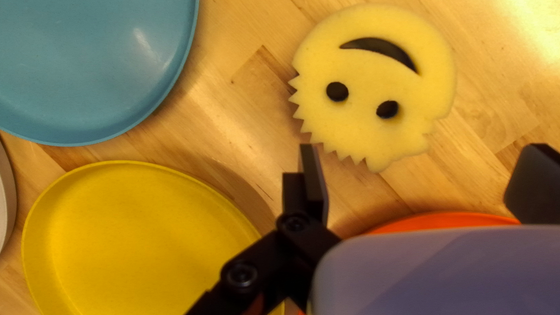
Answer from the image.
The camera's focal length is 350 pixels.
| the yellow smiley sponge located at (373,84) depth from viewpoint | 8.6 inches |
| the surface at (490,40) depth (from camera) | 9.2 inches |
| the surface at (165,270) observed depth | 13.0 inches |
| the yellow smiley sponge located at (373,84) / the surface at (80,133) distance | 9.2 inches |
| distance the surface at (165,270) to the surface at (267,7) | 9.9 inches |
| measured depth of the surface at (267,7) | 9.7 inches |
